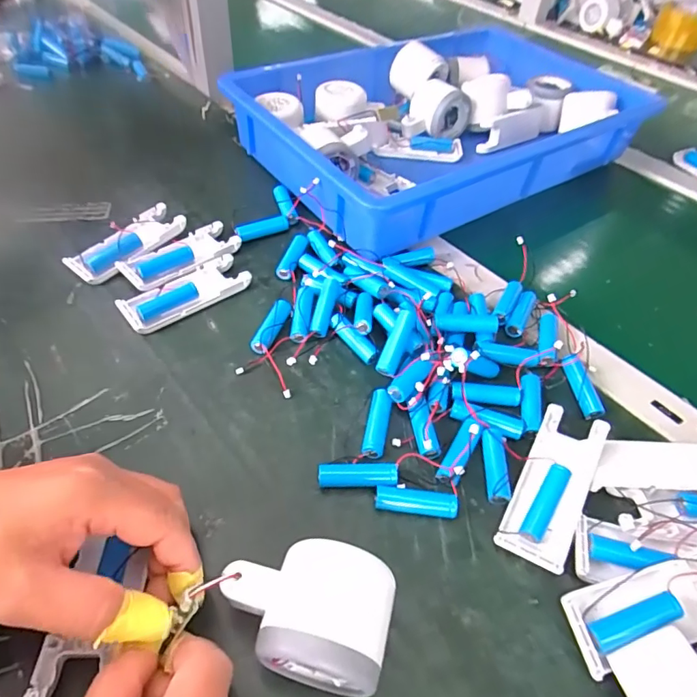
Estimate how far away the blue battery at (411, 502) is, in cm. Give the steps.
Edge pixels: (375, 496), (458, 507)
True size ~ 5.3 cm
Apparent size = sqrt((458 - 375)**2 + (507 - 496)**2) = 84 px
Focal length ~ 490 px
Depth = focal length * true size / apparent size = 490 * 5.3 / 84 = 30.9 cm
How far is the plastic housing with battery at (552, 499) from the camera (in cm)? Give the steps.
Edge pixels: (596, 419), (544, 569)
True size ~ 10.1 cm
Apparent size = sqrt((596 - 544)**2 + (569 - 419)**2) = 159 px
Depth = focal length * true size / apparent size = 490 * 10.1 / 159 = 31.1 cm
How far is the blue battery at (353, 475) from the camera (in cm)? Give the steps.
Edge pixels: (317, 476), (398, 474)
True size ~ 5.2 cm
Apparent size = sqrt((398 - 317)**2 + (476 - 474)**2) = 81 px
Depth = focal length * true size / apparent size = 490 * 5.2 / 81 = 31.5 cm
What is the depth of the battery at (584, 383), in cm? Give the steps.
Edge pixels: (568, 355), (596, 417)
True size ~ 5.1 cm
Apparent size = sqrt((596 - 568)**2 + (417 - 355)**2) = 68 px
Depth = focal length * true size / apparent size = 490 * 5.1 / 68 = 36.8 cm
